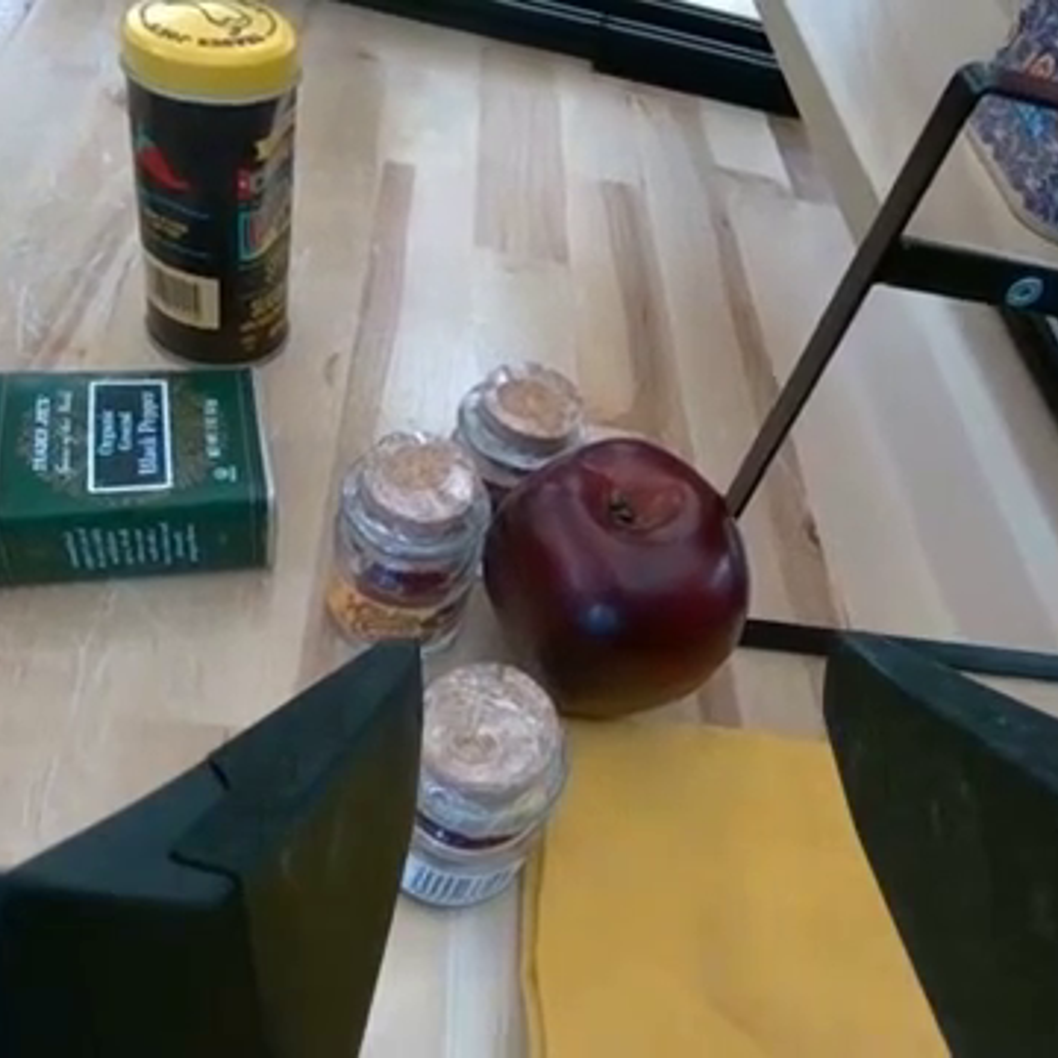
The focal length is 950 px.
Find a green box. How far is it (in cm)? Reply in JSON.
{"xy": [110, 465], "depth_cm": 25.5}
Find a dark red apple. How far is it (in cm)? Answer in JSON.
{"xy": [612, 542], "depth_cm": 22.8}
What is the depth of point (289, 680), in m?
0.26
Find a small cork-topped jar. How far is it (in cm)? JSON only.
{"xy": [409, 527], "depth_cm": 23.5}
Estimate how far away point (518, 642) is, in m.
0.25
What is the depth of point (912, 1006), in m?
0.24
